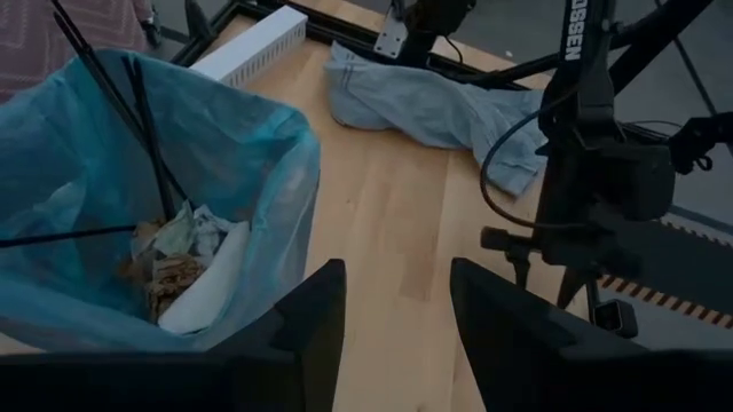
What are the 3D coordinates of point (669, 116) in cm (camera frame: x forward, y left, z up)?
(245.8, -201.5, 62.5)

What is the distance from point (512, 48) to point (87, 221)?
265.3 centimetres

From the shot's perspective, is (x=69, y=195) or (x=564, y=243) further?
(x=564, y=243)

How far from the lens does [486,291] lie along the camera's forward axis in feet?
0.270

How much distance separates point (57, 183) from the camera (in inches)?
10.59

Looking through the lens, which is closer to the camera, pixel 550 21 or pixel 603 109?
pixel 603 109

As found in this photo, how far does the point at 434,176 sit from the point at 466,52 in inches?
14.98

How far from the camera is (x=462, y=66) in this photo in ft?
2.573

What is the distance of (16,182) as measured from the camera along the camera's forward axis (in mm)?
246

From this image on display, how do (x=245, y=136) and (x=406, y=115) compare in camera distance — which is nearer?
(x=245, y=136)

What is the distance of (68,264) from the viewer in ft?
0.957

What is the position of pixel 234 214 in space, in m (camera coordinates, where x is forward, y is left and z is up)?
(0.383, 0.139, -0.006)

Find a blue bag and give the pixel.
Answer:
(69,149)

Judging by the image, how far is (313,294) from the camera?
0.260 feet

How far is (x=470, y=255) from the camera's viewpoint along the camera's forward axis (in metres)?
0.553

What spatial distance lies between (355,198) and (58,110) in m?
0.363

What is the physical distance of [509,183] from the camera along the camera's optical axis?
0.630m

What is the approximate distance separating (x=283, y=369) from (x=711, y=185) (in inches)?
114.83
